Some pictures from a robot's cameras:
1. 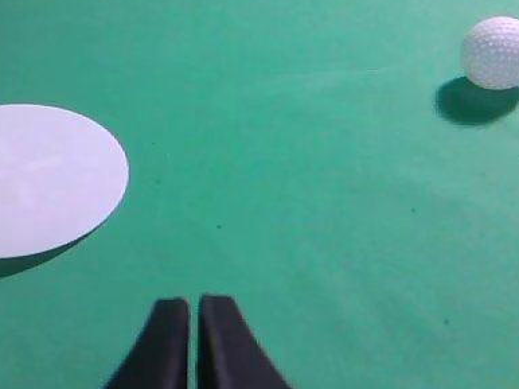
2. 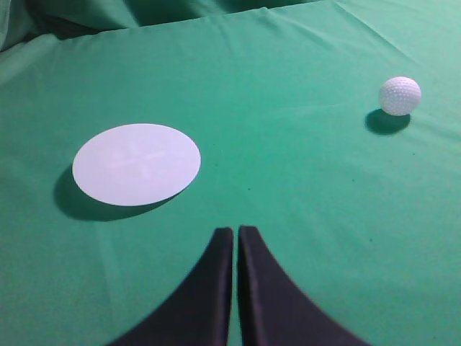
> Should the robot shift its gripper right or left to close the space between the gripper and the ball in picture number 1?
right
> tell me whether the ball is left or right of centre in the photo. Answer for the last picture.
right
